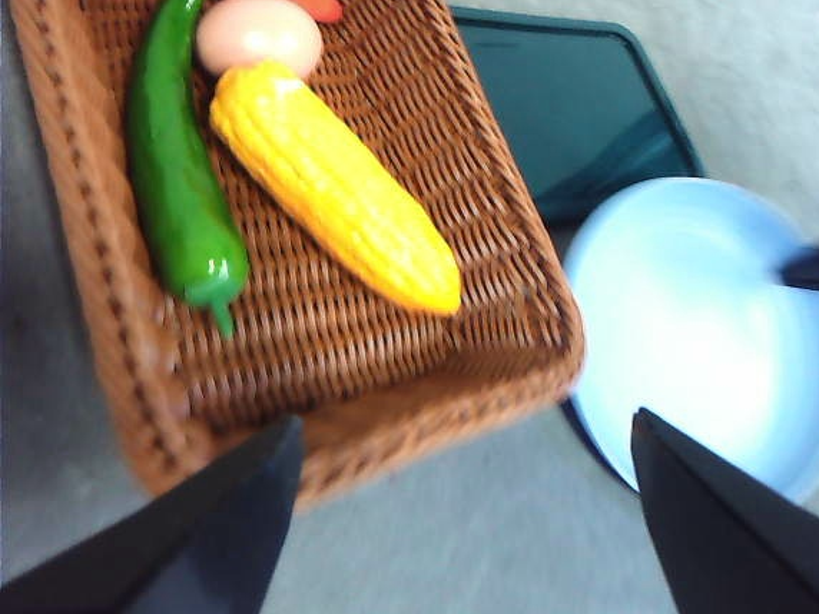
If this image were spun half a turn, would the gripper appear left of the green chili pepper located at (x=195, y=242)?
yes

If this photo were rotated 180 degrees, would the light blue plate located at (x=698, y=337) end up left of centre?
yes

